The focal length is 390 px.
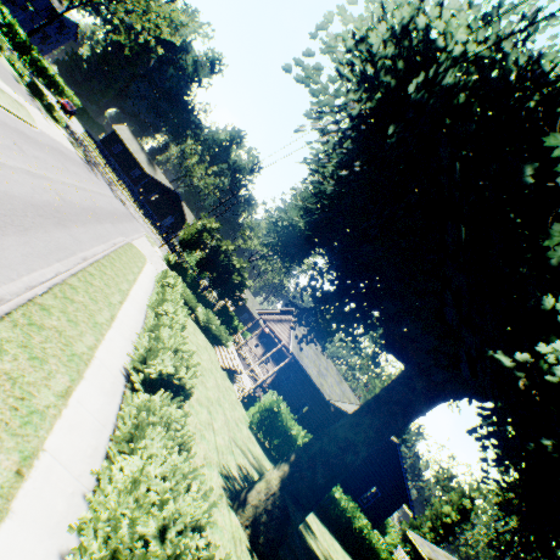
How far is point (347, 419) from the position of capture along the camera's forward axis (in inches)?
481

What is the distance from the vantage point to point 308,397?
29320mm

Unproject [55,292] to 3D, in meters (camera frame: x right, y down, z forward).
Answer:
(-5.80, 0.33, 10.06)

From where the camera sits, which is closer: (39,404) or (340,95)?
(39,404)

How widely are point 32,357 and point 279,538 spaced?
27.4 feet

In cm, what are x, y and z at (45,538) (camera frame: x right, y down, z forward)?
(-289, 319, 482)

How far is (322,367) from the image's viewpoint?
28.4 metres

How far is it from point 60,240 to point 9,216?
2.79 meters

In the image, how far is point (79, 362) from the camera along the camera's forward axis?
8.70 metres

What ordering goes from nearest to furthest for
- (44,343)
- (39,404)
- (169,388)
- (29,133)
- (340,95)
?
(39,404)
(44,343)
(169,388)
(340,95)
(29,133)

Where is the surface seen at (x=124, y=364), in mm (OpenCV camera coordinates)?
(-4398, 2399, 11054)

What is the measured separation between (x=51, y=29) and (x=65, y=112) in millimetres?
24621

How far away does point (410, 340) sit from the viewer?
14.3 m

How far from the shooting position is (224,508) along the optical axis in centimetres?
1084

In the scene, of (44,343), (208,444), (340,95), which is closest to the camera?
(44,343)

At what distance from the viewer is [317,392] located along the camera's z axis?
29.2 m

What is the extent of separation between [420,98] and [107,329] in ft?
33.5

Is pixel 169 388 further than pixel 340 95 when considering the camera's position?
No

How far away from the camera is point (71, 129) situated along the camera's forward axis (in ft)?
154

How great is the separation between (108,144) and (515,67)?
71.1 metres

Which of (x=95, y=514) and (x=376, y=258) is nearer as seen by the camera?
(x=95, y=514)

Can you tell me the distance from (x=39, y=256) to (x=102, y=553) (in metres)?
9.03

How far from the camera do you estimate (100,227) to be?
72.7ft
